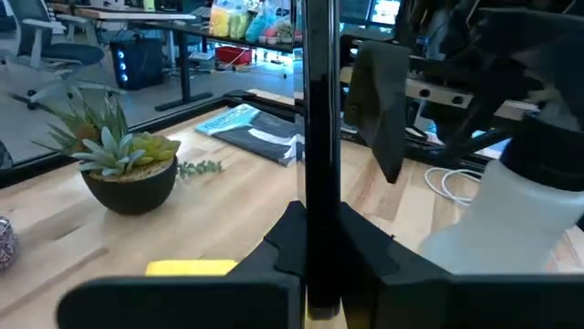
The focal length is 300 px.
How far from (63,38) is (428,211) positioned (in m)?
2.587

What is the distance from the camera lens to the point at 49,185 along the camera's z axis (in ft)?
1.309

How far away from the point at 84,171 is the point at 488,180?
396mm

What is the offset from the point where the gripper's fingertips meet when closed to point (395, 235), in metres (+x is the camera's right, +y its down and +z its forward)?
(0.127, 0.073, 0.289)

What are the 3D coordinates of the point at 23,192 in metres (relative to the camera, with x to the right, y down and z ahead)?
(-0.351, 0.032, 0.378)

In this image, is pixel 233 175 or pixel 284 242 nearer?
pixel 284 242

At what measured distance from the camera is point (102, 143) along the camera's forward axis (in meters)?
0.326

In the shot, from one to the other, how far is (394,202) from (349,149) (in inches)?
7.10

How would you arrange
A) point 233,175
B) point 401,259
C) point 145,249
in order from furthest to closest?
point 233,175
point 145,249
point 401,259

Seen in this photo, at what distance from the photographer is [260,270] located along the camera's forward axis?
0.199 ft

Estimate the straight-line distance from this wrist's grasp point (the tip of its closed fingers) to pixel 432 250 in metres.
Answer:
0.165

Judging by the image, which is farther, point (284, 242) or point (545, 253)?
point (545, 253)

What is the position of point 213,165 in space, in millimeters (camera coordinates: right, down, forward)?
(-133, -3, 490)

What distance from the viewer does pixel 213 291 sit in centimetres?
3.5

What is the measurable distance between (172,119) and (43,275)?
0.391 metres

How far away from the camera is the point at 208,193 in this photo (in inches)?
17.09

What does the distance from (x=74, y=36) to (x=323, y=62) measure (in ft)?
8.861

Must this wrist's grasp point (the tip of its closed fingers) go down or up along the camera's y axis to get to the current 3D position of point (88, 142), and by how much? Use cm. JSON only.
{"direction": "up", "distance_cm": 4.6}

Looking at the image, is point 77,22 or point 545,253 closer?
point 545,253

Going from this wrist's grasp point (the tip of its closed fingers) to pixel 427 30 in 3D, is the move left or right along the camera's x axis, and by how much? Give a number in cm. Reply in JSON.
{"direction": "right", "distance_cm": 8.8}

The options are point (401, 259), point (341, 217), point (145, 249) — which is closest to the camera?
point (401, 259)

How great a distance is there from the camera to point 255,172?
50.1 centimetres

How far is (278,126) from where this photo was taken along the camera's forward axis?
66.1 cm

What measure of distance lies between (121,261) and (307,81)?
31.9 centimetres

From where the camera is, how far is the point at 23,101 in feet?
6.412

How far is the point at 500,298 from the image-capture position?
36 mm

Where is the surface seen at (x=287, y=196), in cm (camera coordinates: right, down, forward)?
(-1.0, 4.4, 45.6)
